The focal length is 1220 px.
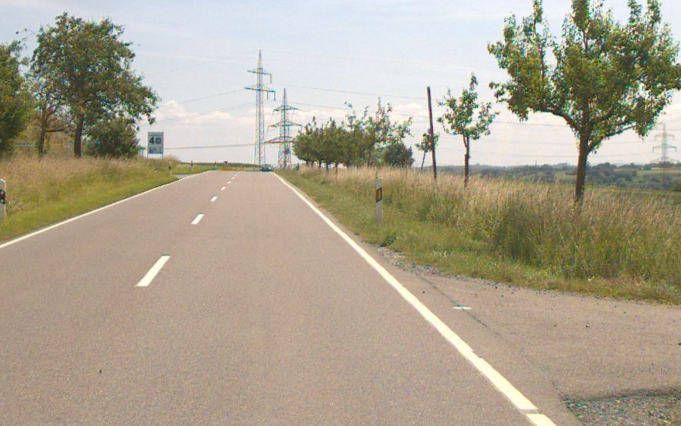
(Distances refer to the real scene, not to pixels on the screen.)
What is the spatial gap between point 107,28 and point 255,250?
43546 mm

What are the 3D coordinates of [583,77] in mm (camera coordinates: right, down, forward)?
(3973, -2111, 20118)

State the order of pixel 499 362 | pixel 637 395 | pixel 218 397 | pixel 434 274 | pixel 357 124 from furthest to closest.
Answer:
1. pixel 357 124
2. pixel 434 274
3. pixel 499 362
4. pixel 637 395
5. pixel 218 397

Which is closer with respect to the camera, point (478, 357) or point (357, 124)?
point (478, 357)

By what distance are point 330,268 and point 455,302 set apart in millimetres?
3883

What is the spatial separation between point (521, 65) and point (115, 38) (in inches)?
1665

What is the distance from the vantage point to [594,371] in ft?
30.0

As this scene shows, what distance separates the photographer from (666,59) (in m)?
20.4

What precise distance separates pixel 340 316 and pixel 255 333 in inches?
57.3

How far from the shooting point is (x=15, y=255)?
19.0 meters

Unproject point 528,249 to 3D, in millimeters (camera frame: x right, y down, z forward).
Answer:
(2887, 531, 19017)

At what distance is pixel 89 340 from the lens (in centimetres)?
1004

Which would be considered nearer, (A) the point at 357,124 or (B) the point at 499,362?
(B) the point at 499,362

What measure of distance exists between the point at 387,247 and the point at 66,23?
45.1 m

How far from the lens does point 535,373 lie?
348 inches

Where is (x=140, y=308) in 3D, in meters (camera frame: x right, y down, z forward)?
(-1.98, 0.90, 12.13)

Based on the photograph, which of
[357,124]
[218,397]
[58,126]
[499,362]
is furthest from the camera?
[357,124]

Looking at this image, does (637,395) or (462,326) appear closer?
(637,395)

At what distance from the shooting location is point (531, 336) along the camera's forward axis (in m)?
10.7

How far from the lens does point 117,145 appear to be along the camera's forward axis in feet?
234

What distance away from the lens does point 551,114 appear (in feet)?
70.1

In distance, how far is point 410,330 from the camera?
431 inches

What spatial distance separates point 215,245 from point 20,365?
1155 centimetres
